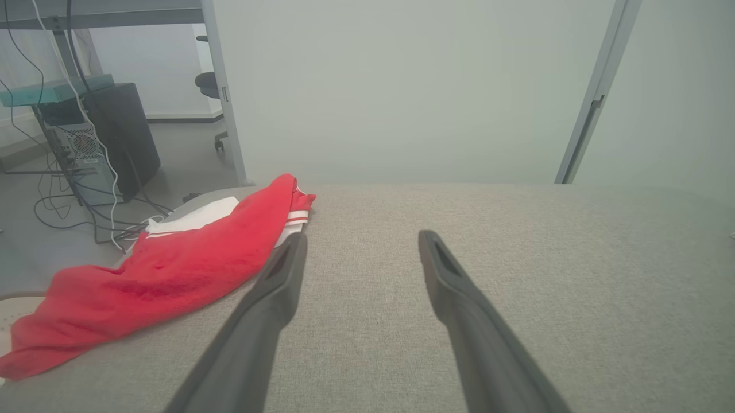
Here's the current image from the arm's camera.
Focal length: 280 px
In terms of depth, which comes first from the camera: the computer tower at (107, 140) or the point at (405, 91)? Answer in JSON.
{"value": "point at (405, 91)"}
Tell me how far into the scene the point at (581, 55) sits, measured from the camera. In cm, please. Answer in JSON.
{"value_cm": 70.2}
If I drew a straight line from the point at (614, 86) to the point at (350, 83), how long would it be? In cm, please. Answer in JSON.
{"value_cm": 72.1}
